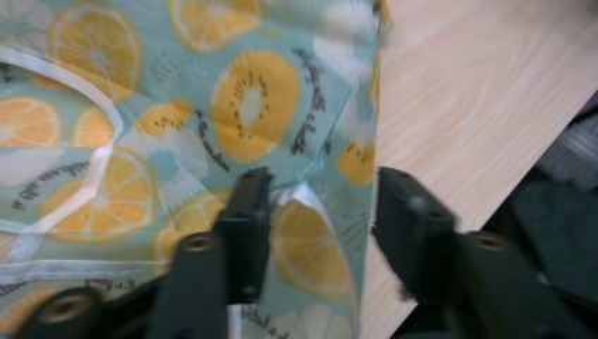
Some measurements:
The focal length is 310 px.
(1) By what amount is pixel 501,167 deeper than pixel 54,30? Answer in millimeters.
Solution: 27
(2) Estimate the extra distance from the camera to pixel 447,76 compared with pixel 82,109. Answer in millimeters.
Solution: 48
(3) depth from camera for pixel 329,297
Answer in millimeters.
Solution: 136
(4) Looking at this photo, what's the depth of pixel 239,187? Answer in millimeters.
Solution: 90
(5) Camera distance of pixel 485,262? Answer in millimeters.
Solution: 60
(6) Distance between pixel 239,187 and pixel 501,167 please
Answer in millimeters.
Solution: 166
